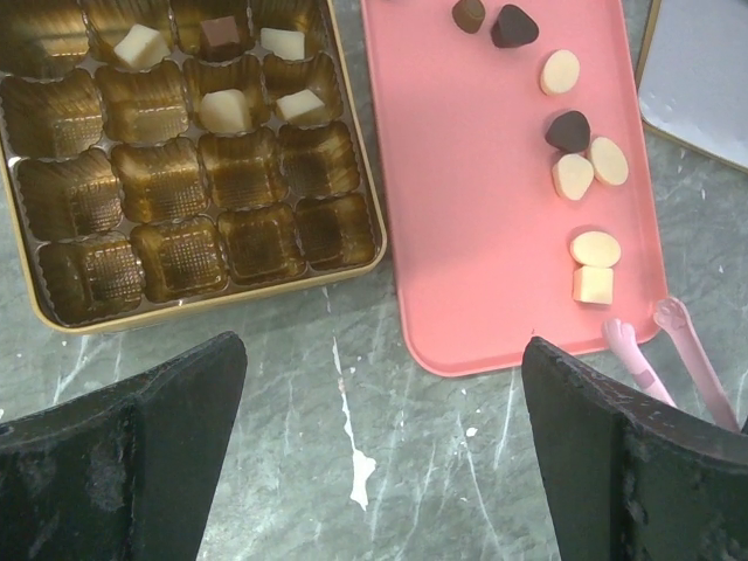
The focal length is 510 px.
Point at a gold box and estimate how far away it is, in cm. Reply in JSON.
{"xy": [188, 299], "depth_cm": 26.0}
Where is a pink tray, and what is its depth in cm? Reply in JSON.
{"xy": [458, 209], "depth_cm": 36.6}
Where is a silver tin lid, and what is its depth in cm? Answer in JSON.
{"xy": [727, 82], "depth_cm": 45.4}
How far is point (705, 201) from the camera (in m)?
0.44
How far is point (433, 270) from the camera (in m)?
0.36
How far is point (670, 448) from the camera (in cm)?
7.0
